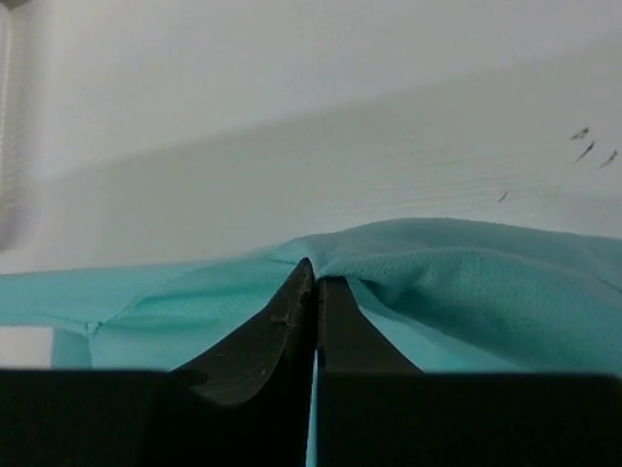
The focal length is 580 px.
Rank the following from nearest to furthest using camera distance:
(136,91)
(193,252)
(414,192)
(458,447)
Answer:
(458,447)
(414,192)
(193,252)
(136,91)

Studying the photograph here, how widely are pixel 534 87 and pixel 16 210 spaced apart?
0.579 metres

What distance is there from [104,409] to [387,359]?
57mm

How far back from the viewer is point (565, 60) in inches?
13.37

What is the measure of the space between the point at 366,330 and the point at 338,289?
0.026m

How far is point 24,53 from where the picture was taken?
0.703 meters

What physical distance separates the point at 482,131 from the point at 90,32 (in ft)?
1.535

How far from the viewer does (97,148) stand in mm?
598

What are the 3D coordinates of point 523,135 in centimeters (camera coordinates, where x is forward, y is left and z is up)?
(35.1, -13.3, 6.2)

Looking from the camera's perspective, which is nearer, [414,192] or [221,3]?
[414,192]

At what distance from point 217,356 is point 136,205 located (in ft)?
1.612

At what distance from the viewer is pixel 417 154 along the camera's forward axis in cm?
39.1

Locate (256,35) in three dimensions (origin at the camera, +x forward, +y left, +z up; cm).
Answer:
(48.8, 4.7, 17.0)

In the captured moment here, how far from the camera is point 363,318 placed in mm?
105

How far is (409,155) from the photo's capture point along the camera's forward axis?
0.395 metres

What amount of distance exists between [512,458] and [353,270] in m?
0.113

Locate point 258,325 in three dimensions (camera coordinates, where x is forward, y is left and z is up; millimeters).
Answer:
(102, 9, -16)

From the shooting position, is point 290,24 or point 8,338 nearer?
point 290,24

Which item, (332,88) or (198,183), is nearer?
(332,88)

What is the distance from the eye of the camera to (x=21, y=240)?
2.167 feet

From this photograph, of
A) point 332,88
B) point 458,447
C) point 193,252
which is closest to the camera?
point 458,447

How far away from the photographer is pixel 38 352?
620mm

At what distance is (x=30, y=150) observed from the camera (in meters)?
0.672
